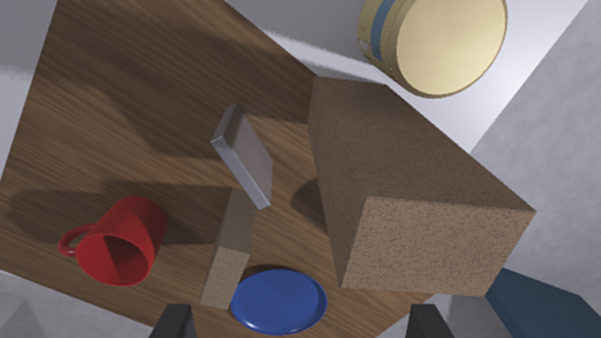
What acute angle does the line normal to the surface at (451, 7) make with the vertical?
0 degrees
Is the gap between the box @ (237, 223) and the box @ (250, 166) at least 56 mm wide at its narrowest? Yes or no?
no
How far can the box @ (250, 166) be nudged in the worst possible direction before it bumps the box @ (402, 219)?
52 mm
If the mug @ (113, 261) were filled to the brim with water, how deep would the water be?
73 mm
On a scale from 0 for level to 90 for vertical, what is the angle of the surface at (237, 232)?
90 degrees
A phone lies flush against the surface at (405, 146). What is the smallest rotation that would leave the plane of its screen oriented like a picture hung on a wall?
0 degrees
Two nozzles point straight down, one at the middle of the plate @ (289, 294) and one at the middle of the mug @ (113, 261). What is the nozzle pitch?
223 mm
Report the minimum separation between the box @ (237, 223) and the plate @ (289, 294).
48 mm
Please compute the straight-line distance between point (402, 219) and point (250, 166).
173 mm
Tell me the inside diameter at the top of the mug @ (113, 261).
70 mm
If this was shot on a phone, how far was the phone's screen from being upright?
63 degrees
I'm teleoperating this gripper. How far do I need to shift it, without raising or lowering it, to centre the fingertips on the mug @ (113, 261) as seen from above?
228 mm
